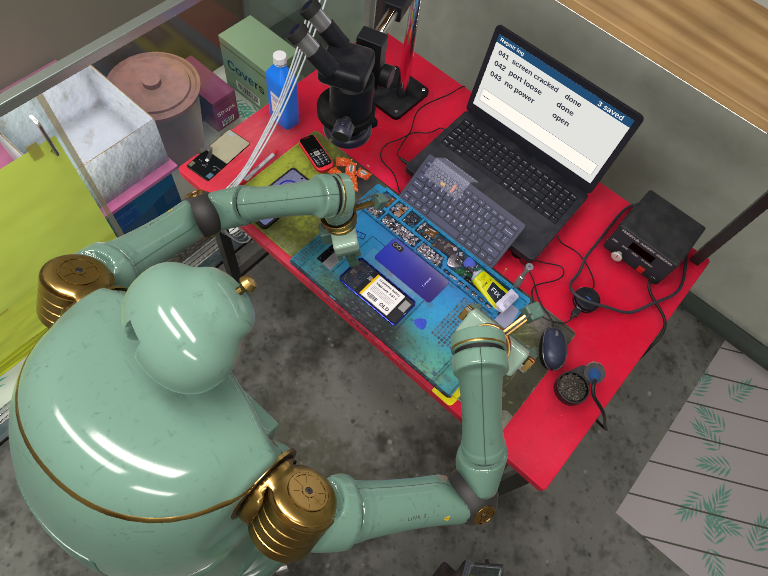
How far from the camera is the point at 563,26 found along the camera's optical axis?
1770 mm

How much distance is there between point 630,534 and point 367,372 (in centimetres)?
97.0

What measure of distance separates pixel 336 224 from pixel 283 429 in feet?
3.264

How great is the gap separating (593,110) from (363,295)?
2.062 ft

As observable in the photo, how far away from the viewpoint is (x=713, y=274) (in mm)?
2009

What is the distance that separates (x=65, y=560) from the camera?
1638 millimetres

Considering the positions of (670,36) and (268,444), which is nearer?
(268,444)

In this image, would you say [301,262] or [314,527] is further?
[301,262]

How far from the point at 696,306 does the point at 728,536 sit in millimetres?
783

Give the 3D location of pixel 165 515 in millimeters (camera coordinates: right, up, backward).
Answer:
(-264, -275, -702)

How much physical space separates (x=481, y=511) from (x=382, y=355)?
43.11 inches

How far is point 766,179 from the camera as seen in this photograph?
1.656 m

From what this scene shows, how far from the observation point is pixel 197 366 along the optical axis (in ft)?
2.137

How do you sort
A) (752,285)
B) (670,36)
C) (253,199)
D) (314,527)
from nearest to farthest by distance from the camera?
(314,527) → (670,36) → (253,199) → (752,285)

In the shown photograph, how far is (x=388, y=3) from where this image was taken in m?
1.102

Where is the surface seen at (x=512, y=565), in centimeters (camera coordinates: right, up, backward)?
(38.6, -83.3, -174.5)

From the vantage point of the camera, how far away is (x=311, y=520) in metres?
0.757

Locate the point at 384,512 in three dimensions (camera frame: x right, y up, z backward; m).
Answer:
(0.001, -0.325, -0.841)

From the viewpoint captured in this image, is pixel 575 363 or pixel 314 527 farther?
pixel 575 363

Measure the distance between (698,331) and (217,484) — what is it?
1991 mm

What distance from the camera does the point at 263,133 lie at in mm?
1324

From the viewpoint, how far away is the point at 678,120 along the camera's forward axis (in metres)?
1.719

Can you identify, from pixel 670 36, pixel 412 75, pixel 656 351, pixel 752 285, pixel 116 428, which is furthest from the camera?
pixel 656 351
